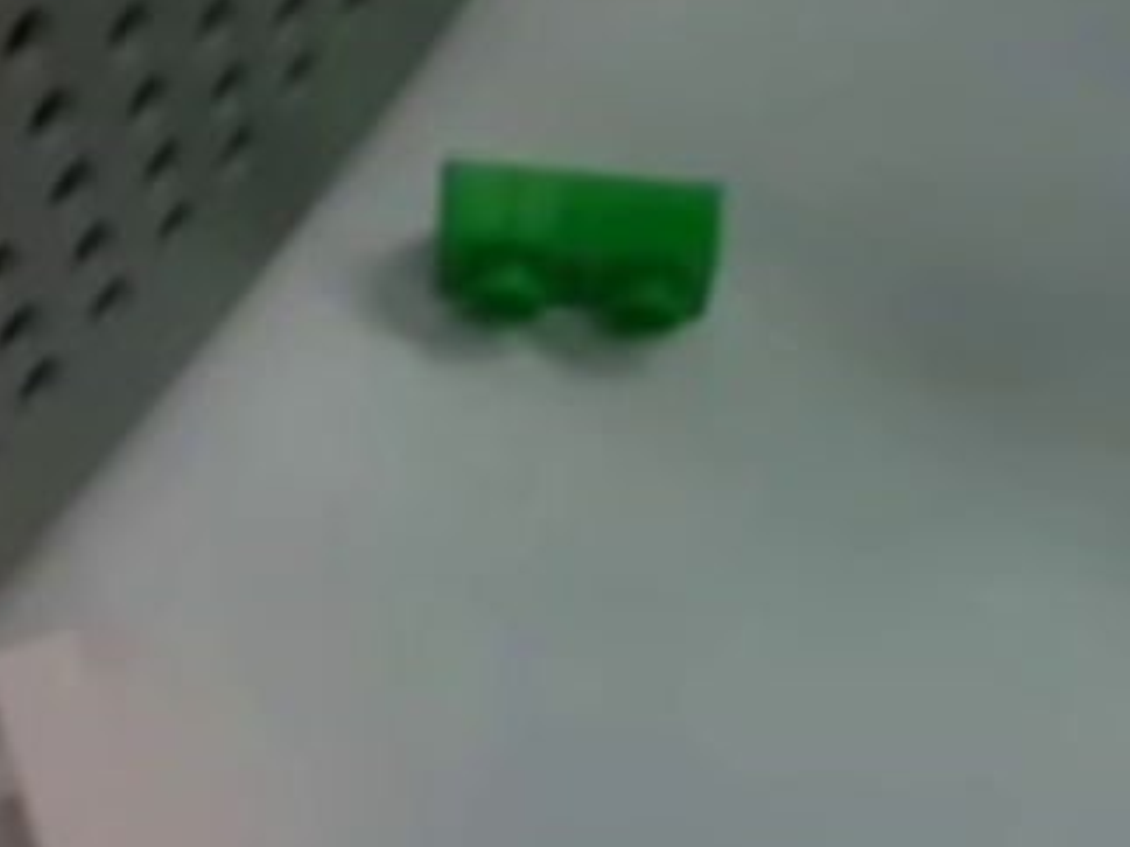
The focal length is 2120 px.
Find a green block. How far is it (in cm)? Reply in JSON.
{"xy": [537, 239], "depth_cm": 23.3}
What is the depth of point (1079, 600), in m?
0.241
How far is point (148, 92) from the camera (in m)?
0.183
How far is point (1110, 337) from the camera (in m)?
0.254
